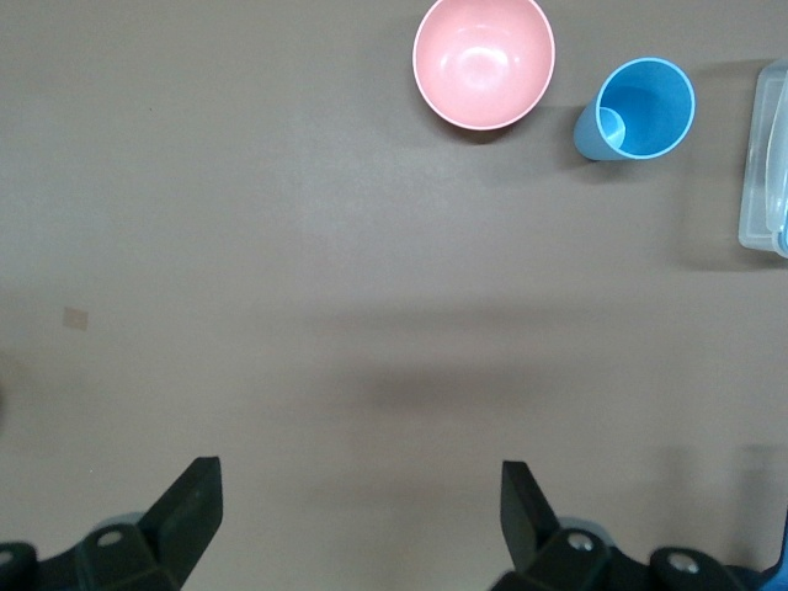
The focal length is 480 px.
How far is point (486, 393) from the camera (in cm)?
55.4
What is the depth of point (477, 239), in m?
0.529
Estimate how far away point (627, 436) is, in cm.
55.4
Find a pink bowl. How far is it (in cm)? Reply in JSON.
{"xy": [483, 52], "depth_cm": 49.0}
